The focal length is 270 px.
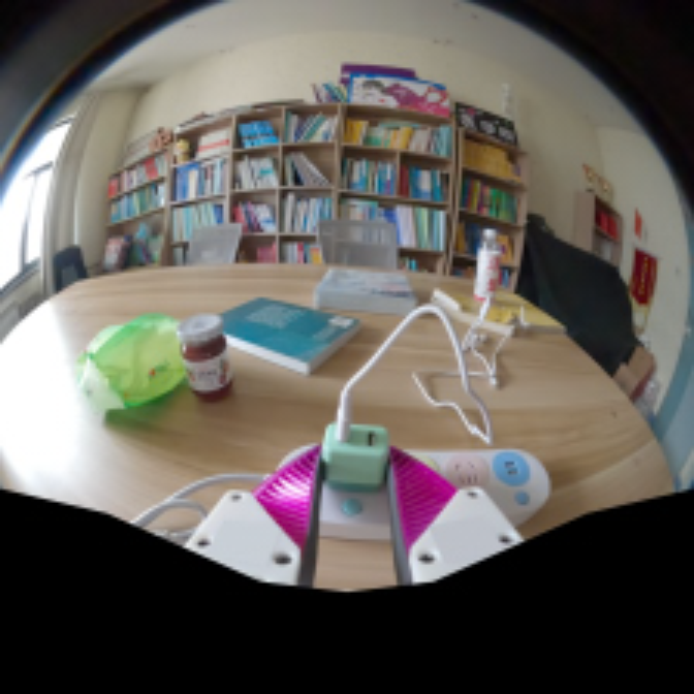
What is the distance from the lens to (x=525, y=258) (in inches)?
68.67

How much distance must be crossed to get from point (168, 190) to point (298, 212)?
1.210 m

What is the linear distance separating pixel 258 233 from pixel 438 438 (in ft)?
6.291

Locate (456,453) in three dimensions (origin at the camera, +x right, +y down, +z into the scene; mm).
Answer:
(94, 93, 208)

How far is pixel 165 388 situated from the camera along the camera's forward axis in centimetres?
27.7

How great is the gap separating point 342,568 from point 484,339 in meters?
0.468

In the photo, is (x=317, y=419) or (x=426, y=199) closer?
(x=317, y=419)

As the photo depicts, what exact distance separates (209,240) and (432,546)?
7.042 feet

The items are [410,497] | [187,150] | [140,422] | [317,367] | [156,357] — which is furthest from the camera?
[187,150]

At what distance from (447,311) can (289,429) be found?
1.490ft

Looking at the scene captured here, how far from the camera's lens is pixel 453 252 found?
1786 millimetres

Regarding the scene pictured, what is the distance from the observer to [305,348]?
1.263ft

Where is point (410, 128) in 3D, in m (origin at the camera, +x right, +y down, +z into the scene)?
(0.457, -1.582, 1.437)

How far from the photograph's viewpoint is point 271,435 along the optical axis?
26.0 centimetres

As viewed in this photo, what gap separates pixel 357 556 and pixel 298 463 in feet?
0.337

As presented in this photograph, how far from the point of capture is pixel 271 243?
187.1 cm

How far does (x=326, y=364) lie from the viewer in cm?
38.8

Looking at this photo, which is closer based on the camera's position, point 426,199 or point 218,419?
point 218,419

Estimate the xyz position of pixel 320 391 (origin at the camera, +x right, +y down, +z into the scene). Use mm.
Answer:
(-33, 56, 332)

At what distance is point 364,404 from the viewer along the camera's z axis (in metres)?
0.315

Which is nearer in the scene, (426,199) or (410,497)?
(410,497)

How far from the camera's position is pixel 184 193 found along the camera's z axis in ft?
5.427

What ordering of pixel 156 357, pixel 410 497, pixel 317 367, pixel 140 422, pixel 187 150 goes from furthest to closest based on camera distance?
pixel 187 150 → pixel 317 367 → pixel 156 357 → pixel 140 422 → pixel 410 497
